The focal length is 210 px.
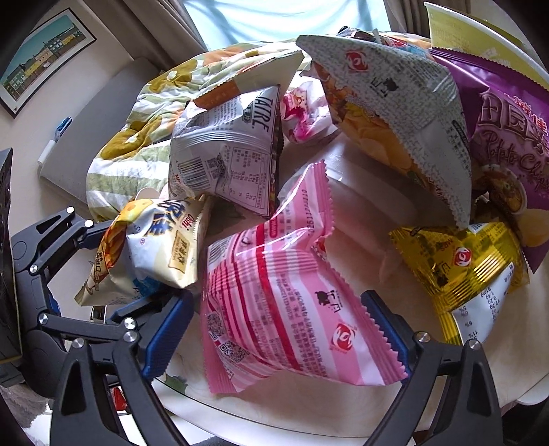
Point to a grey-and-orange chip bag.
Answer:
(394, 113)

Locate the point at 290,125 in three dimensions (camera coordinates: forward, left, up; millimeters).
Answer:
(167, -14, 95)

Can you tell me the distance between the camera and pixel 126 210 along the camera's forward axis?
0.140 m

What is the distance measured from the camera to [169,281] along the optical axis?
12.2cm

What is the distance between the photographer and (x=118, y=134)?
2.414 ft

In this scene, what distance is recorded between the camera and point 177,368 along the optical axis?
152mm

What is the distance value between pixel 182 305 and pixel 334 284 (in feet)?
0.254

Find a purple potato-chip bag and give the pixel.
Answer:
[507, 137]

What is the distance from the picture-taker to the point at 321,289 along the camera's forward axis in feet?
0.254

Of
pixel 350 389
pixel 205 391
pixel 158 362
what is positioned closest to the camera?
pixel 158 362

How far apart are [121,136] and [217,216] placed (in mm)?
978

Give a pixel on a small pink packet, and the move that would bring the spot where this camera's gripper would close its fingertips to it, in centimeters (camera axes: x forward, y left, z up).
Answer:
(305, 113), offset (3.4, -2.6, 14.3)

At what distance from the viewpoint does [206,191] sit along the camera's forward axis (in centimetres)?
17.3

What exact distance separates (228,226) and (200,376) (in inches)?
5.59

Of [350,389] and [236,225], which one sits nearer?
[350,389]

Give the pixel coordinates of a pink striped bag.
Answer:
(281,302)

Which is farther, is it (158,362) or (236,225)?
(236,225)

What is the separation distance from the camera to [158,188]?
63.5 centimetres

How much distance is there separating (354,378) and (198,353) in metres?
0.146

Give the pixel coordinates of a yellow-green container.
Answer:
(473, 34)

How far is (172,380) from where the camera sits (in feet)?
0.467

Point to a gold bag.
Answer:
(466,271)

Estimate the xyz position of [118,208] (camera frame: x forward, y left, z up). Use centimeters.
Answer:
(68.5, 63.9, 10.4)
